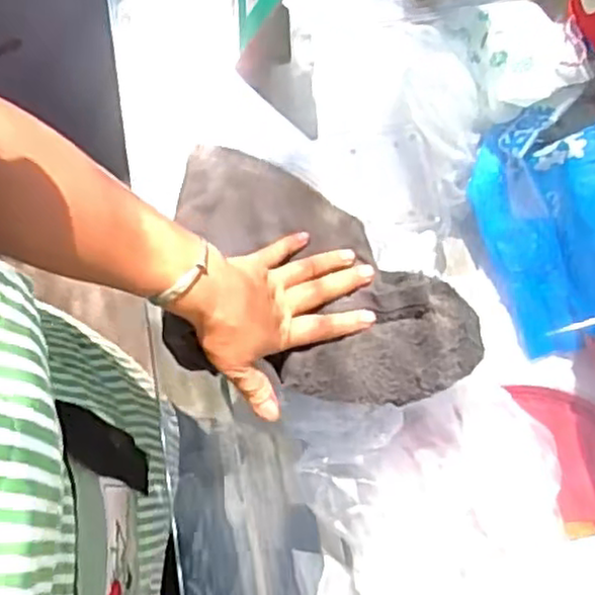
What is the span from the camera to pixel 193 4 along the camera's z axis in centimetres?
71.6

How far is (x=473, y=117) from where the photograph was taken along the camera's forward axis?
2.344 feet

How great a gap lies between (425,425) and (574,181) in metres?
0.270

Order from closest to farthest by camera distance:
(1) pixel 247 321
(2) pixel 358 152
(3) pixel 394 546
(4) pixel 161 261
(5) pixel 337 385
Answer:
(4) pixel 161 261, (1) pixel 247 321, (5) pixel 337 385, (3) pixel 394 546, (2) pixel 358 152

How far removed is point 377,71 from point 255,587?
38.71 inches

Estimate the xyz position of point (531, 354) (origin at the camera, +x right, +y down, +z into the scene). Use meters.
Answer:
(0.241, 0.057, 0.748)

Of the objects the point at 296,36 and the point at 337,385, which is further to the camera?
the point at 296,36

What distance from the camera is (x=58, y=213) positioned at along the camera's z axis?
41.0 centimetres

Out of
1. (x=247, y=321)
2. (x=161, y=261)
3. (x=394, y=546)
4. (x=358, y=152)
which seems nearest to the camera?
(x=161, y=261)

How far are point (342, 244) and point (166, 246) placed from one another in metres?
0.202

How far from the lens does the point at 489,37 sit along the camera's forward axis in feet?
2.234

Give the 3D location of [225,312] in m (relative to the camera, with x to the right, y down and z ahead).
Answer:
(-0.049, 0.009, 0.490)

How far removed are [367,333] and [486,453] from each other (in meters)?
0.164

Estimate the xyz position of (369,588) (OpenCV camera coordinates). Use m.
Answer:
(0.061, 0.241, 0.636)

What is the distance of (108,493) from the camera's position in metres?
0.462

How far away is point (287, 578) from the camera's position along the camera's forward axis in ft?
4.395

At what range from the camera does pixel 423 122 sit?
0.718m

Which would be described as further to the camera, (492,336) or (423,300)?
(492,336)

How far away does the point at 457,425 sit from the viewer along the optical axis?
0.654 metres

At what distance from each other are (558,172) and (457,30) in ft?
0.565

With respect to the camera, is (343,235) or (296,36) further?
(296,36)

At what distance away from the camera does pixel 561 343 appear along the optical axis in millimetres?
736

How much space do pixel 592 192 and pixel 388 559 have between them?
14.64 inches
